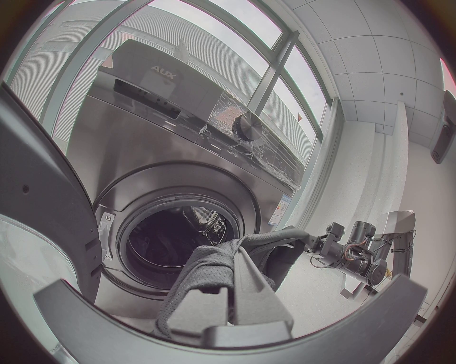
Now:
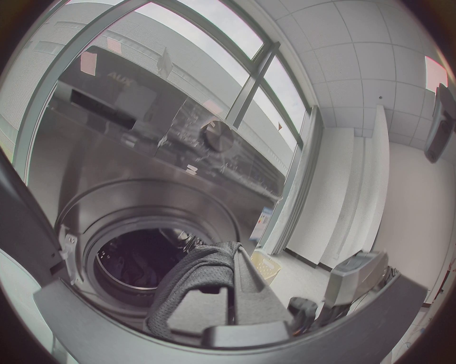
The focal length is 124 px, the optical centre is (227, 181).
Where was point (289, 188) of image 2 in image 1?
[306, 180]
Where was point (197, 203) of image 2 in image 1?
[227, 186]
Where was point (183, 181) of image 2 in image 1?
[216, 166]
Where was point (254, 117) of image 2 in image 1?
[274, 107]
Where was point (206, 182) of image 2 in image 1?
[237, 167]
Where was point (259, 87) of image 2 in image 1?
[279, 77]
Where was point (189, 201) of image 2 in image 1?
[220, 183]
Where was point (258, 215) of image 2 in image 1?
[278, 201]
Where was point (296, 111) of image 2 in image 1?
[316, 102]
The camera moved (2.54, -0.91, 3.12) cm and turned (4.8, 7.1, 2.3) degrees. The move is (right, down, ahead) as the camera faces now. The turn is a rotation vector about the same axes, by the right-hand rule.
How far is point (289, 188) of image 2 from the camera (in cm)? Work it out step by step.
Match in image 1: (306, 180)
Lens distortion: too large to triangulate
Estimated depth ≈ 190.3 cm
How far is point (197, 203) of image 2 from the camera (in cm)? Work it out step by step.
Match in image 1: (227, 186)
Lens distortion: small
With the camera's turn undone = (227, 186) rotated by (-4.8, -7.1, -2.3) degrees = (212, 197)
Disparity in x = 212 - 197 = 15 px
Pixels from centre = 212 - 227 = -15 px
Depth = (focal length × move right - pixels from centre × move ahead) / disparity = (124 × 2.54 - (-15) × 3.12) / 15 = (314.96 - (-46.8)) / 15 = 361.76 / 15 = 24.1 cm
